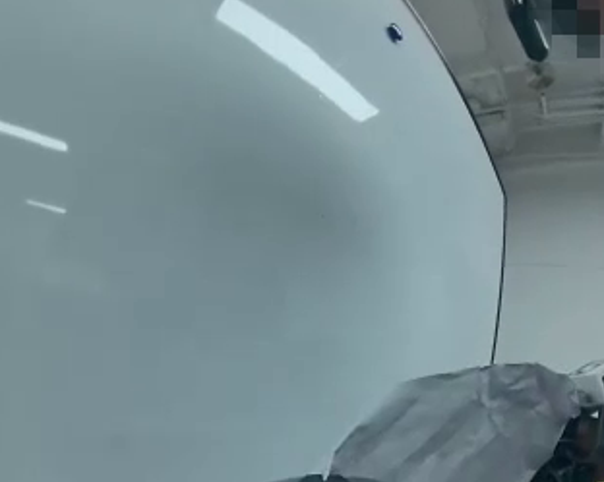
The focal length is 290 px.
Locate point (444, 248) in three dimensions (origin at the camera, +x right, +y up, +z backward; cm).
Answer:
(23.7, -0.4, -46.5)

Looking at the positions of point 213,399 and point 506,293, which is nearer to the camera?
point 213,399

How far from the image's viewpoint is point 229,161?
214 mm

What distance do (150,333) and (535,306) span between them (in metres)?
2.371

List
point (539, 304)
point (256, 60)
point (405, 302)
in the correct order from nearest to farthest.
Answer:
point (256, 60)
point (405, 302)
point (539, 304)

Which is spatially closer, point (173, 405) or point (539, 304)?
point (173, 405)

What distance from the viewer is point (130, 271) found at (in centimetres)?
15.8

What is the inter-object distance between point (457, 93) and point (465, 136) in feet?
0.337

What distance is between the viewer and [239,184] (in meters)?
0.217

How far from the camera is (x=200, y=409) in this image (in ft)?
0.551

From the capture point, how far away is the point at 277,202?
239mm

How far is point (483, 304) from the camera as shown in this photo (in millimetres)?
640

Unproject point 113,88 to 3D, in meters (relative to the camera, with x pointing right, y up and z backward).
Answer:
(-0.113, 0.099, -0.164)

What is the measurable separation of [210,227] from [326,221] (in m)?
0.114

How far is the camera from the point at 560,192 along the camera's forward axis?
6.405ft

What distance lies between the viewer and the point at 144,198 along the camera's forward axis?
170 mm

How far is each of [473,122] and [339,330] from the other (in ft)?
2.274

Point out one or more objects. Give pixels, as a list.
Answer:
- crumpled sheet [465, 434]
